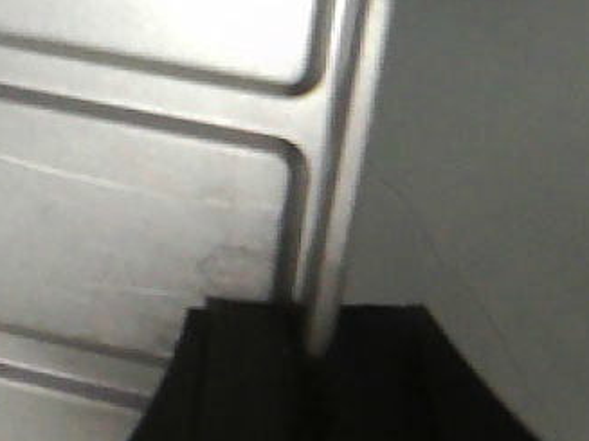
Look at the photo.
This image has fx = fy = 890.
[request] closer one? the spot at (103,301) / the spot at (366,434)
Options: the spot at (366,434) | the spot at (103,301)
[reply] the spot at (366,434)
[request] Determine whether the spot at (17,409) is located at a distance greater than 20 cm from the camera.
Options: Yes | No
[reply] No
[request] Which of these two is further from the camera: the spot at (361,308), the spot at (44,333)?
Options: the spot at (44,333) | the spot at (361,308)
[reply] the spot at (44,333)
